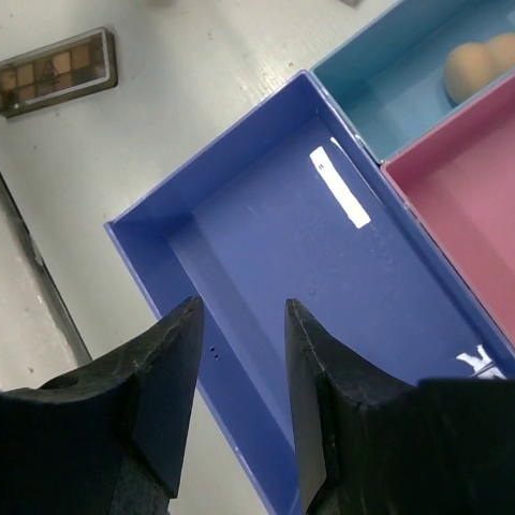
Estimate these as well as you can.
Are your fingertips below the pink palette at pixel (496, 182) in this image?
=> yes
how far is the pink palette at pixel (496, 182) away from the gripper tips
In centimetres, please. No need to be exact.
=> 23
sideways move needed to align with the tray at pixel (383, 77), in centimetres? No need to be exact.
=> right by 10
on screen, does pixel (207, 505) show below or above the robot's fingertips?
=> below
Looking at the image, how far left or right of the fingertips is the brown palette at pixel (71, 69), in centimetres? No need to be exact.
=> left by 17
